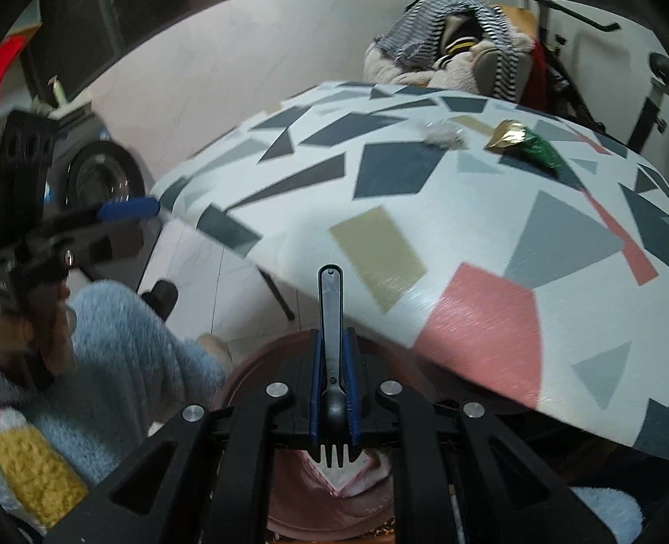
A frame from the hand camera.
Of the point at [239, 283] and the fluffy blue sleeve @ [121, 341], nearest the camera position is the fluffy blue sleeve @ [121, 341].
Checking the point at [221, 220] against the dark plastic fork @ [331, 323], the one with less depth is the dark plastic fork @ [331, 323].
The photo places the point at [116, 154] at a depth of 84.6 centimetres.
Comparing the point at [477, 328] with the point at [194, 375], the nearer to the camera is the point at [477, 328].
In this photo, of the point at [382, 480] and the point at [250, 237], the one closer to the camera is the point at [250, 237].
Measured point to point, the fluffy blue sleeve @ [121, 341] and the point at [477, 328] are 35.2 centimetres apart.
